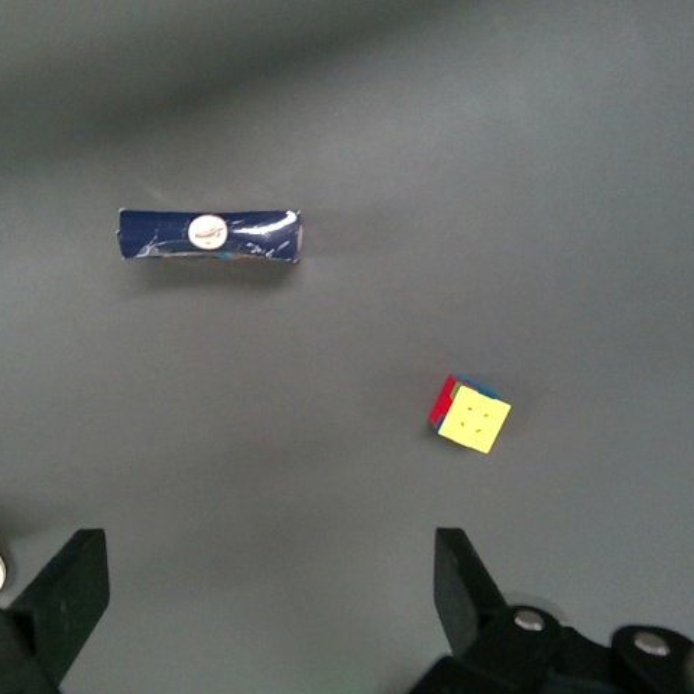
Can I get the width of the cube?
About 70 mm.
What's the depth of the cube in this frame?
About 566 mm.
